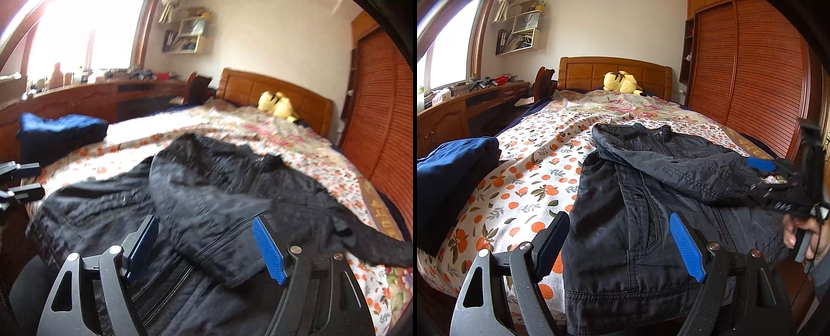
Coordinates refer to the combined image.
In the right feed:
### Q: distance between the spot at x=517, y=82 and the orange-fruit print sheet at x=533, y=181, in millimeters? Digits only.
2027

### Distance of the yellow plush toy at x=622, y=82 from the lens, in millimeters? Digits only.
1554

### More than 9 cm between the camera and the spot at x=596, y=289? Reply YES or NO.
YES

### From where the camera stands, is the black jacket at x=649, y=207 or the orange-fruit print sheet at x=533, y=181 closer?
black jacket

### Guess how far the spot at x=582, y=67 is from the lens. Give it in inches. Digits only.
62.5

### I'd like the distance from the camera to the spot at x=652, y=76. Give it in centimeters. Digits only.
175.0

